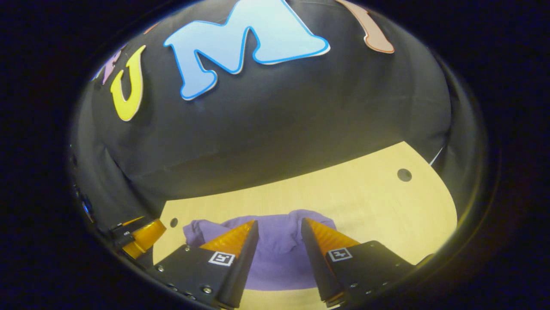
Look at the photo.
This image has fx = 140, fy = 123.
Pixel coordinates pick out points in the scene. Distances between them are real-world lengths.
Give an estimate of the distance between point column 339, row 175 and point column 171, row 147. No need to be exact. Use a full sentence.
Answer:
From point column 339, row 175 to point column 171, row 147 it is 554 millimeters.
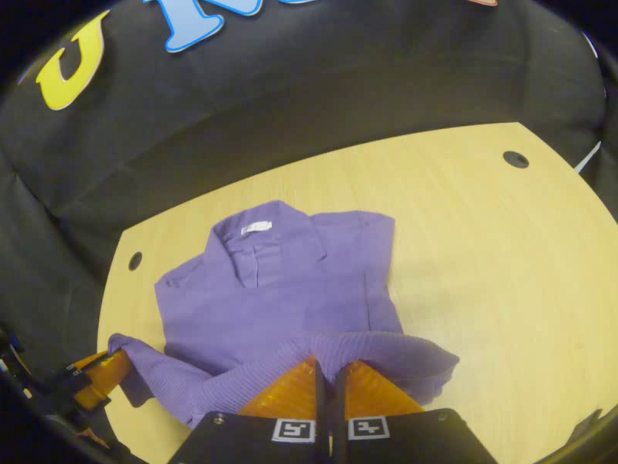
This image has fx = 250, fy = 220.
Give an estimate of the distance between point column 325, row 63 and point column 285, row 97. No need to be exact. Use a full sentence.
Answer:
From point column 325, row 63 to point column 285, row 97 it is 102 millimeters.
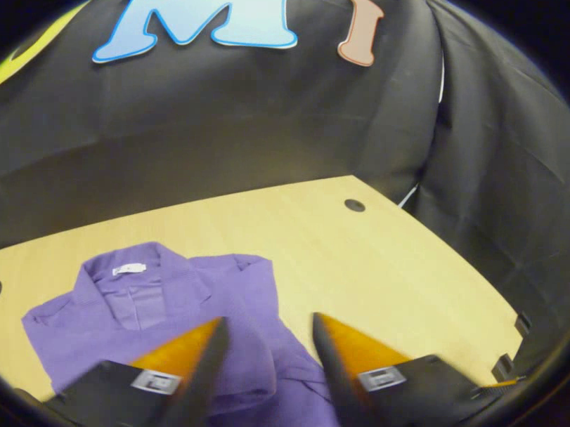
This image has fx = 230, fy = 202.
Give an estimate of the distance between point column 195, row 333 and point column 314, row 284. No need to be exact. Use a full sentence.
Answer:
From point column 195, row 333 to point column 314, row 284 it is 229 millimeters.
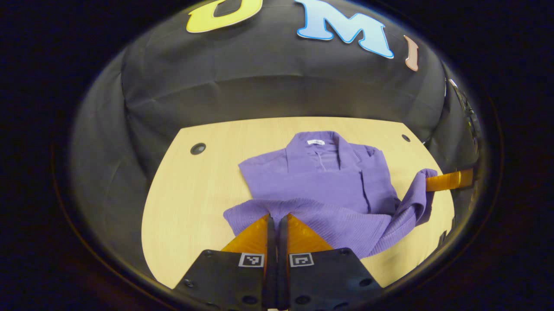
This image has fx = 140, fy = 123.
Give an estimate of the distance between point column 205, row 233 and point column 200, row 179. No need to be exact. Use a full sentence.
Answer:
From point column 205, row 233 to point column 200, row 179 it is 173 millimeters.
